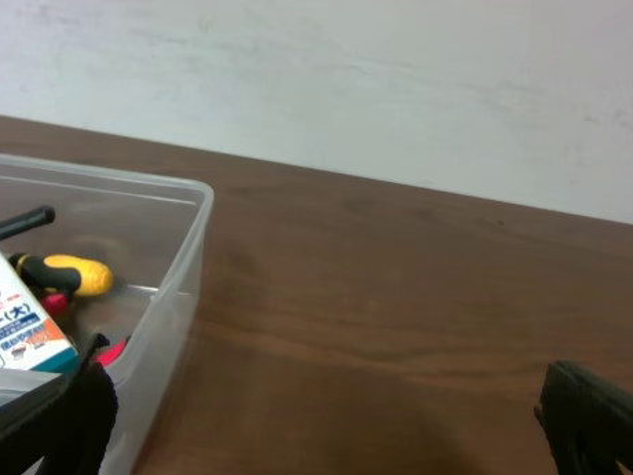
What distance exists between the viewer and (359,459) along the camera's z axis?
0.883 ft

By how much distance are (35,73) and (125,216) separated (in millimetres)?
415

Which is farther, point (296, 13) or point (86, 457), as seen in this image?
point (296, 13)

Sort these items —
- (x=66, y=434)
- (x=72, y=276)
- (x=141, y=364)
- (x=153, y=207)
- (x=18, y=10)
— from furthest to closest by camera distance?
(x=18, y=10)
(x=153, y=207)
(x=72, y=276)
(x=141, y=364)
(x=66, y=434)

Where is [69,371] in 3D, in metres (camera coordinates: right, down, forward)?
(-0.141, 0.076, 0.257)

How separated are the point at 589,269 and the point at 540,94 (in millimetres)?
215

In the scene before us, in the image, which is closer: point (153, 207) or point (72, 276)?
point (72, 276)

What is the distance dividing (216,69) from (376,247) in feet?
1.01

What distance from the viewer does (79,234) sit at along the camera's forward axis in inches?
13.72

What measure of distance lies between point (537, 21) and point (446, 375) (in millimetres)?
406

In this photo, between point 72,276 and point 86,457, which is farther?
point 72,276

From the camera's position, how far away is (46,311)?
26.8 cm

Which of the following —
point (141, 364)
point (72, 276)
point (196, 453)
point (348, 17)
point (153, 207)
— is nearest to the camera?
point (141, 364)

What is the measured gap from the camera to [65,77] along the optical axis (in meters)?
0.60

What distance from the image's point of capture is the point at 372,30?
517 millimetres

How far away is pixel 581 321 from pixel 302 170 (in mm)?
383

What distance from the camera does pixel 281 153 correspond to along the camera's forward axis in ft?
2.03

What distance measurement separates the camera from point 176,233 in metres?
0.34

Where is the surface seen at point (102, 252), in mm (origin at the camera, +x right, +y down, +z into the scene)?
(-170, 12, 357)

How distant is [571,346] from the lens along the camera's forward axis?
0.38 metres

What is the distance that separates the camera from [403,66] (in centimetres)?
53.4

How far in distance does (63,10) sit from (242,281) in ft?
1.43

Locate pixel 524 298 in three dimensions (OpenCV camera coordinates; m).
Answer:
(0.205, 0.059, 0.434)
